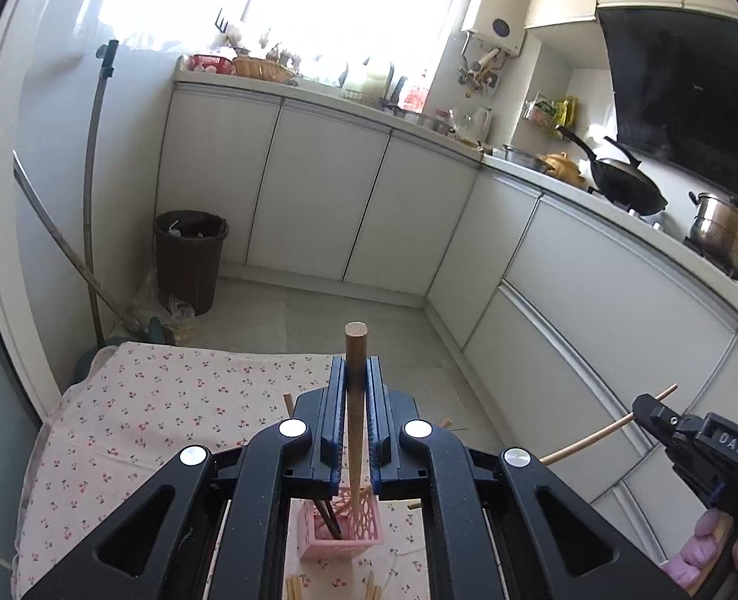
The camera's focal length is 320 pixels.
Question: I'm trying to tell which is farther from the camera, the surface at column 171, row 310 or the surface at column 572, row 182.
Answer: surface at column 572, row 182

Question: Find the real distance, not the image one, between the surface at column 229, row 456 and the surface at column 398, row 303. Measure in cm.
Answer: 141.0

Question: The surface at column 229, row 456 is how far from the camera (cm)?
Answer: 7.2

